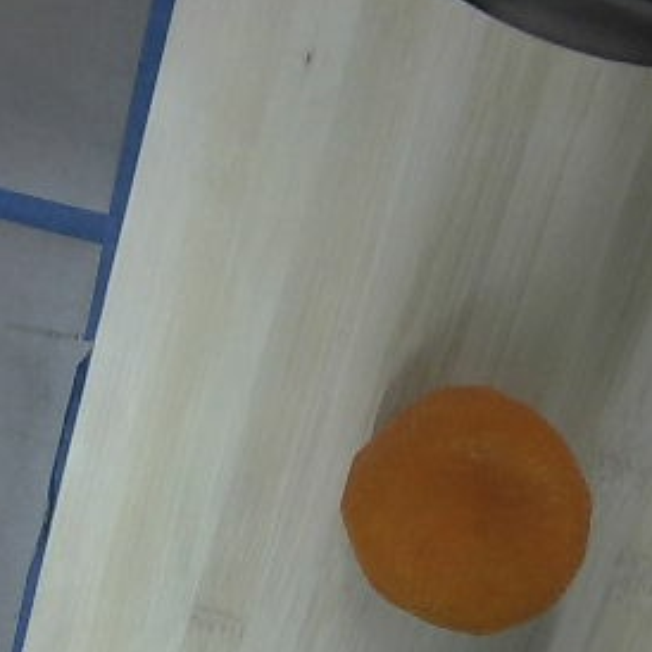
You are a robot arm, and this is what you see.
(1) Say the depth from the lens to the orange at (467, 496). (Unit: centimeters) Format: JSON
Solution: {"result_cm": 29.9}
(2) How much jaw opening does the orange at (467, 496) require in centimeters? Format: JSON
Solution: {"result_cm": 6.8}
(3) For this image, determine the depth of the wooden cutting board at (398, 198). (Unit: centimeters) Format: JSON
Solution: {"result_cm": 34.4}
